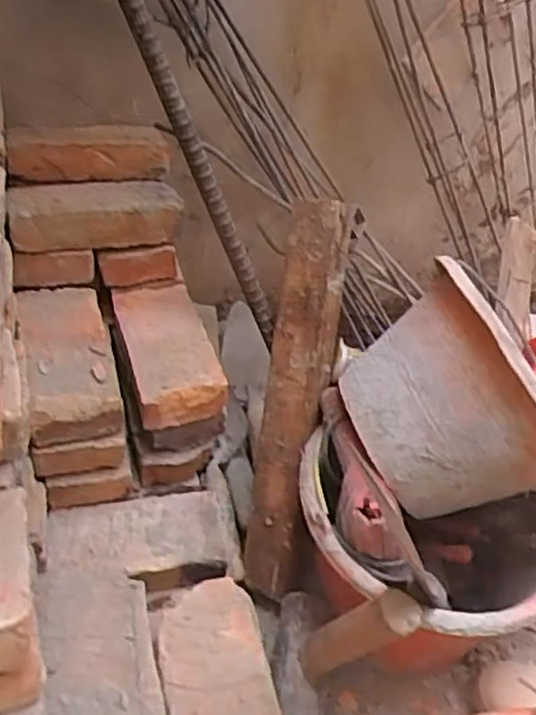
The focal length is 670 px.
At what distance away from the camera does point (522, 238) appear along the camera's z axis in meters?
1.049

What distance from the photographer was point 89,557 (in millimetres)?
676

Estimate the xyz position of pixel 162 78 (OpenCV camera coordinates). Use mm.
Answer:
(-98, -260, 620)

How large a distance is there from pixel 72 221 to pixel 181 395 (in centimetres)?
23.5

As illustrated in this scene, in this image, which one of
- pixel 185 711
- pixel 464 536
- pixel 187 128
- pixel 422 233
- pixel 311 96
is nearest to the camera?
pixel 185 711

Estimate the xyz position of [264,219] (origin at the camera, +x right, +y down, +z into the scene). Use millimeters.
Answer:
(-5, -210, 1014)

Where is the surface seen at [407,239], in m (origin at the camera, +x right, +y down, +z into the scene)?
(0.244, -0.206, 1.166)

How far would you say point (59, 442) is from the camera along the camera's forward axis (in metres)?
0.654

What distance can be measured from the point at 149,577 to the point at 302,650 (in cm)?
17.2

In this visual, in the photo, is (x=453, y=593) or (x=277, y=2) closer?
(x=453, y=593)

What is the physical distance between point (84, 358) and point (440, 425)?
359 mm

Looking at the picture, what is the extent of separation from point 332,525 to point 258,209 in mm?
516

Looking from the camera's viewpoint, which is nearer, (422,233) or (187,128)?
(187,128)

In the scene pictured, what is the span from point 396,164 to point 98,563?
74.9 cm

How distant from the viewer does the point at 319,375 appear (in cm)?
72.9

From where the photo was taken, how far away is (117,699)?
52.8 centimetres

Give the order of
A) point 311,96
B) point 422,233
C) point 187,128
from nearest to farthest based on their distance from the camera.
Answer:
point 187,128
point 311,96
point 422,233

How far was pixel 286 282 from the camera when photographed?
0.734 m

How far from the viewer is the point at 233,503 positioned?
0.815m

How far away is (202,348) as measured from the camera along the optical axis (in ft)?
2.357

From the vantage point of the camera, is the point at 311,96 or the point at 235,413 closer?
the point at 235,413

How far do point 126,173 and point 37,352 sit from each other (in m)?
0.269

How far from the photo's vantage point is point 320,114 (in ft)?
3.206
